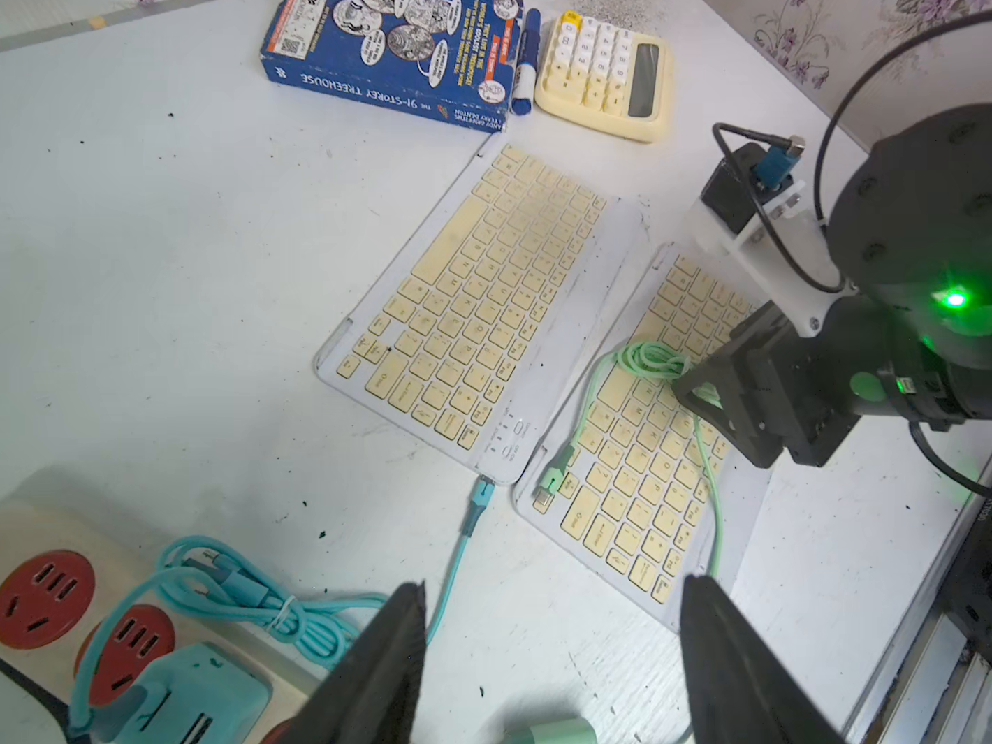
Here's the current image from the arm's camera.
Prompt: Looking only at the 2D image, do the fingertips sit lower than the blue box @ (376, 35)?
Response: yes

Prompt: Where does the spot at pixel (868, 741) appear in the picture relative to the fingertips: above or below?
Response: below

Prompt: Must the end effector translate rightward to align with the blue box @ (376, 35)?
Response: no

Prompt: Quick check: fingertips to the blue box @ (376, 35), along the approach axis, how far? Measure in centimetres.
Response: 40 cm

